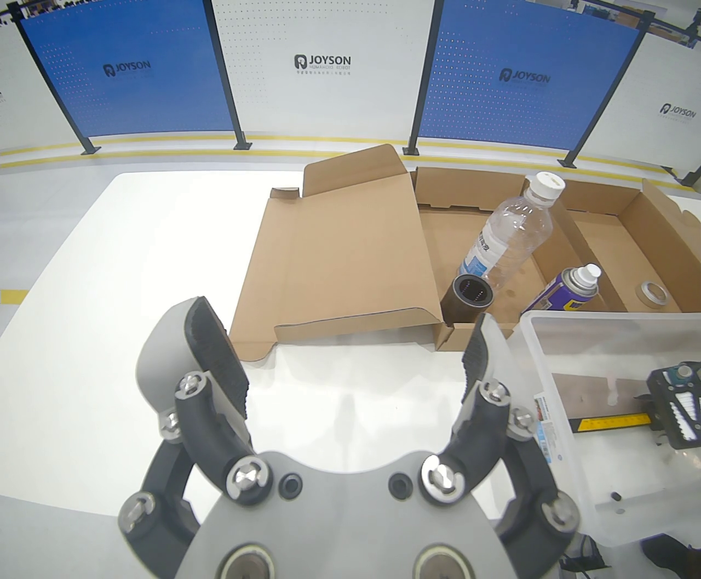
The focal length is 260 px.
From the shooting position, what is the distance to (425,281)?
0.327m

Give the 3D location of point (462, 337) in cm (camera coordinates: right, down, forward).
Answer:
(14.0, 4.4, 31.0)

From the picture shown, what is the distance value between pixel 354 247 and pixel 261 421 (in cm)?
26.0

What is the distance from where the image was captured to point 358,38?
1.700 meters

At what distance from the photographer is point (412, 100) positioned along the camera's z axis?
1990mm

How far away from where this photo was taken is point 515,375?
3.55 inches

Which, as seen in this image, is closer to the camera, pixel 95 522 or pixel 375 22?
pixel 95 522

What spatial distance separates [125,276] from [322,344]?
1.115 feet

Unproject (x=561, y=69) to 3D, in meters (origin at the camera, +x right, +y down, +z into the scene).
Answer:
(1.581, -1.692, 1.728)

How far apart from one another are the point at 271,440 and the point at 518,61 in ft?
8.887

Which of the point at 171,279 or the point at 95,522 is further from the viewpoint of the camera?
the point at 171,279

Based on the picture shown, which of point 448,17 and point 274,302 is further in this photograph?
point 448,17

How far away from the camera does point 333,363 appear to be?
0.332 m

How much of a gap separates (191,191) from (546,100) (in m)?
2.709

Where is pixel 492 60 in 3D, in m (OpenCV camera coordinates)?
(1.051, -1.715, 1.747)

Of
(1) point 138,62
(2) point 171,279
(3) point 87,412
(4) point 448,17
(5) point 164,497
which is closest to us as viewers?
(5) point 164,497

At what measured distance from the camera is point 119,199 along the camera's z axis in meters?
0.512

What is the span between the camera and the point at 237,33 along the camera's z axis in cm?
168.2

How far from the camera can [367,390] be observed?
314 mm

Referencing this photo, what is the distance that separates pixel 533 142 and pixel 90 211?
9.851 feet

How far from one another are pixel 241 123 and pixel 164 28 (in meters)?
0.754

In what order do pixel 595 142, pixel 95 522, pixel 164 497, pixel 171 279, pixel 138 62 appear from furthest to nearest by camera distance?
1. pixel 595 142
2. pixel 138 62
3. pixel 171 279
4. pixel 95 522
5. pixel 164 497

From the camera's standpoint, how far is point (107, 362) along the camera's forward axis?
12.79 inches
